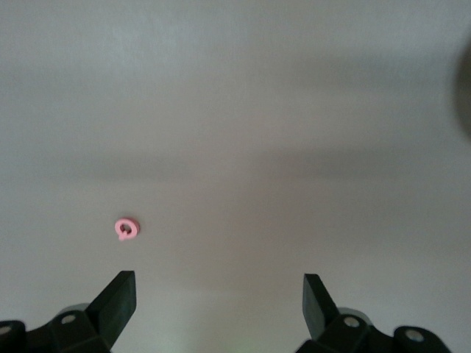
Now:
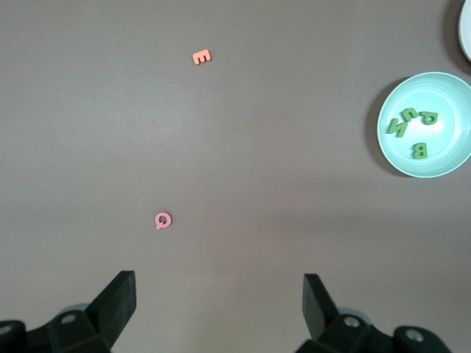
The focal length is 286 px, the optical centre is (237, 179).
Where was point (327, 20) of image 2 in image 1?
out of view
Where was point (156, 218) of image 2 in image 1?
[116, 226]
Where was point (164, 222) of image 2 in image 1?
[128, 231]
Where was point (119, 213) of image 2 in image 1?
[65, 220]
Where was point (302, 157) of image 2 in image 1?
[335, 135]
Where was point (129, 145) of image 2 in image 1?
[54, 125]
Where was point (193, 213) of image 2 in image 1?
[167, 219]
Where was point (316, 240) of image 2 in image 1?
[348, 253]
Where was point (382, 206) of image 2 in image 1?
[460, 207]
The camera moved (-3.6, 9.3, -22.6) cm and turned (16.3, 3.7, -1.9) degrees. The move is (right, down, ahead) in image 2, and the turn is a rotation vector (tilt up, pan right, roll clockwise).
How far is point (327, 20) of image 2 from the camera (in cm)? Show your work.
Match in image 1: out of view, so can't triangulate
Depth by eye ≈ 53.8 cm
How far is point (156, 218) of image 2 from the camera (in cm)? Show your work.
Match in image 1: (116, 226)
Lens distortion: small
Corrected for the turn = (116, 226) rotated by (-16.3, -3.7, 1.9) degrees = (78, 314)
Disparity in y = 314 - 218 = 96 px
Pixels from centre = 314 - 179 = 135 px
Depth = (focal length * move down - pixels from centre * move ahead) / disparity = (286 * 9.3 - 135 * (-22.6)) / 96 = (2659.8 - (-3051)) / 96 = 5710.8 / 96 = 59.5 cm
